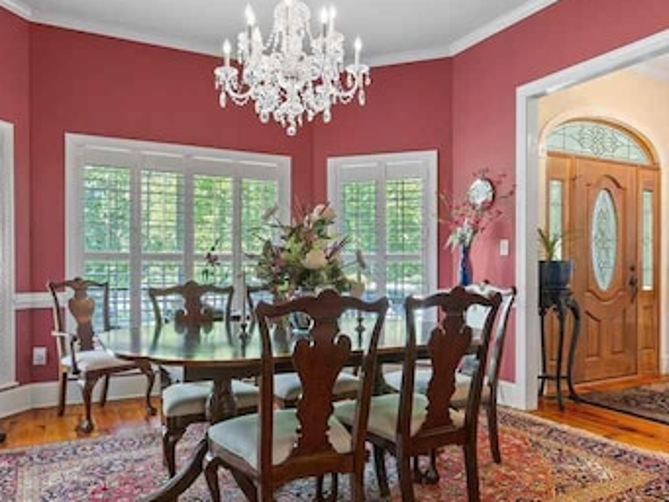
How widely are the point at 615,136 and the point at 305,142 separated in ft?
9.42

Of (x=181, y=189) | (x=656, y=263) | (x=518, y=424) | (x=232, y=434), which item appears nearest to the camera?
(x=232, y=434)

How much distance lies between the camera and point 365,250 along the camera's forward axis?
17.3 feet

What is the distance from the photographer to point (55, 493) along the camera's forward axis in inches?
99.0

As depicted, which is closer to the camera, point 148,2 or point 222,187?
point 148,2

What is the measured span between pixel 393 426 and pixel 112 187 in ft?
10.5

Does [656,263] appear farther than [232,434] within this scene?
Yes

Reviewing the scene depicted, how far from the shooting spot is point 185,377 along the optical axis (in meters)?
2.17

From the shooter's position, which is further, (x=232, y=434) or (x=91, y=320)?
(x=91, y=320)

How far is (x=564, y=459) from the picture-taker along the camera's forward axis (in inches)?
120

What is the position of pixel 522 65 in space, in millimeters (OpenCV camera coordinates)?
(1387, -1371, 4260)

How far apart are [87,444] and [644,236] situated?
5.10 meters

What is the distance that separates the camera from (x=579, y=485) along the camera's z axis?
106 inches

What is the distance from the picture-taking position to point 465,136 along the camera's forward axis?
15.9 ft

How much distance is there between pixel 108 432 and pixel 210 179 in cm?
225

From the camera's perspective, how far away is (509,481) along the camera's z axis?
2742mm

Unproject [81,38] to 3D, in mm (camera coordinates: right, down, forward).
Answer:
(-1960, -1638, 4261)

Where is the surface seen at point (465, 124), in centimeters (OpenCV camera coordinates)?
(111, -107, 484)

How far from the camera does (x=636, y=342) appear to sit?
536 centimetres

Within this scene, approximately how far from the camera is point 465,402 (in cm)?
246

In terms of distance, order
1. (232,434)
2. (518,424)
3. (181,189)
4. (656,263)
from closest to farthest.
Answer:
1. (232,434)
2. (518,424)
3. (181,189)
4. (656,263)

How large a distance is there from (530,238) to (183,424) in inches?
112

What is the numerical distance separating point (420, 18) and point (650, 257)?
10.4 feet
